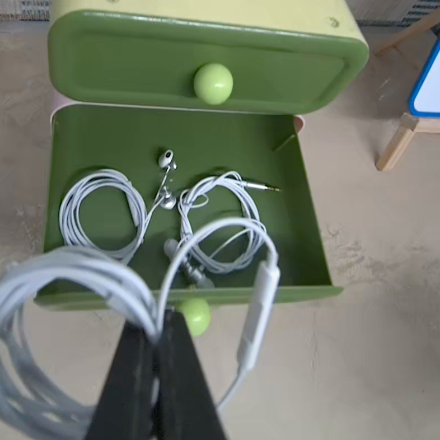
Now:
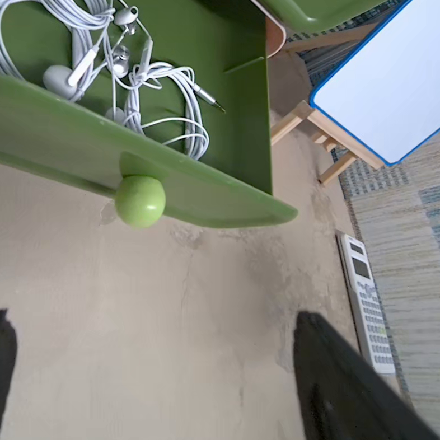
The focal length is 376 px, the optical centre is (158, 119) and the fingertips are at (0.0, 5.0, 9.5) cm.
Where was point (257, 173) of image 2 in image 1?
[317, 245]
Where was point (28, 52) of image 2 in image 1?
[105, 226]
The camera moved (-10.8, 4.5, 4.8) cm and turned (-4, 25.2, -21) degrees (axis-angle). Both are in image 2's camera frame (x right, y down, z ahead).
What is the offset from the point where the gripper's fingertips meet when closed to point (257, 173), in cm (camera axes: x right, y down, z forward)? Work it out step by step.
Match in image 1: (317, 245)
Lens distortion: small
Corrected for the turn = (317, 245) rotated by (4, -25.2, 21) degrees = (99, 226)
Parallax in x = 99 - 257 = -158 px
Pixels from centre = 99 - 158 = -59 px
Depth = (focal length * move right - pixels from centre * move ahead) / parallax = (376 * (-10.8) - (-59) * 4.8) / (-158) = (-4060.8 - (-283.2)) / (-158) = -3777.6 / (-158) = 23.9 cm
Right of the camera ~ 6.3 cm
Down from the camera ~ 3.2 cm
From the fingertips = (right, down, depth) - fingertips = (6.3, 3.2, 23.9) - (0.0, 5.0, 9.5) = (6.3, -1.8, 14.4) cm
Is that point where the fingertips would close? no
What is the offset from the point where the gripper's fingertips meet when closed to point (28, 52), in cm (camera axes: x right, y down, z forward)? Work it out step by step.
Match in image 1: (105, 226)
Lens distortion: small
Corrected for the turn = (105, 226) rotated by (4, -25.2, 21) degrees = (-122, 152)
Parallax in x = -122 - 28 = -150 px
Pixels from centre = -122 - 158 = -280 px
Depth = (focal length * move right - pixels from centre * move ahead) / parallax = (376 * (-10.8) - (-280) * 4.8) / (-150) = (-4060.8 - (-1344)) / (-150) = -2716.8 / (-150) = 18.1 cm
Right of the camera ~ -6.2 cm
Down from the camera ~ -3.0 cm
From the fingertips = (right, down, depth) - fingertips = (-6.2, -3.0, 18.1) - (0.0, 5.0, 9.5) = (-6.2, -8.0, 8.6) cm
Is that point where the fingertips would close? no
